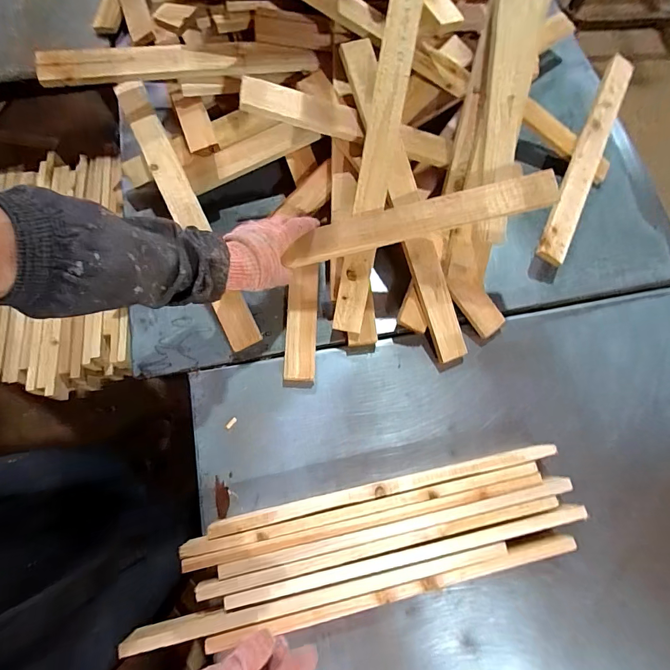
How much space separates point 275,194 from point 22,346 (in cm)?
55.8

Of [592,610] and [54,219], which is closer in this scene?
[54,219]

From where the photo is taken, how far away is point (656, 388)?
629 mm

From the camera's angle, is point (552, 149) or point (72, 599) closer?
point (72, 599)

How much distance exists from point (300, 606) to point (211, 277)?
1.394ft

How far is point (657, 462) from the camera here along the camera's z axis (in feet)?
1.93

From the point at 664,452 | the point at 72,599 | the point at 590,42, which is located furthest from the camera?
the point at 590,42

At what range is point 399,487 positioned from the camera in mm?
529

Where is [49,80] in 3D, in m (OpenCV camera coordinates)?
(-0.438, -0.390, 0.579)

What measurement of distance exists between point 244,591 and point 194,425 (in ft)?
0.77

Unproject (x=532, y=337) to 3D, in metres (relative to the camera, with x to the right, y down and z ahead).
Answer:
(0.335, 0.004, 0.639)

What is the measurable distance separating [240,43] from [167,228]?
41.2 cm

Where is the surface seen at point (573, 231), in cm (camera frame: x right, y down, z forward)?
(41.4, -17.9, 65.7)

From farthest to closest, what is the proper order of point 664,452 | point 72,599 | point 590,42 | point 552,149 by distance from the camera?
1. point 590,42
2. point 552,149
3. point 664,452
4. point 72,599

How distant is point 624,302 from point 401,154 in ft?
1.55

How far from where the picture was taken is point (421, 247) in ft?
1.91

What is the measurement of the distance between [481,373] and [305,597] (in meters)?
0.41

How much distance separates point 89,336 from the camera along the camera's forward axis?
2.345ft

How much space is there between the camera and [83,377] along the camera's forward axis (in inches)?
28.00

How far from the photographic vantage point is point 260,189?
2.276 feet

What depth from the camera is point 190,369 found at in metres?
0.60

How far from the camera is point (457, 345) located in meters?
0.60

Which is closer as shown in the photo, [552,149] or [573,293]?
[573,293]
